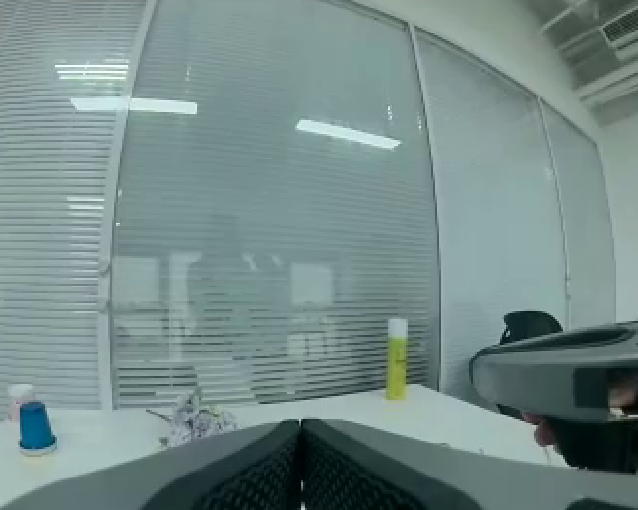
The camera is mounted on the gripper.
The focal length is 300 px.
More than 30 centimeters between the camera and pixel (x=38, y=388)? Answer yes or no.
yes
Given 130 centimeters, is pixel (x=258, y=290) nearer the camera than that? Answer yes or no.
yes
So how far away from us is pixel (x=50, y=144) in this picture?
62.6 centimeters
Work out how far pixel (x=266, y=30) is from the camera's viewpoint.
93.1 centimeters
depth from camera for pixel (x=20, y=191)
58.1 centimeters
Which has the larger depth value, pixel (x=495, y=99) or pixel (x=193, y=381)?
pixel (x=495, y=99)
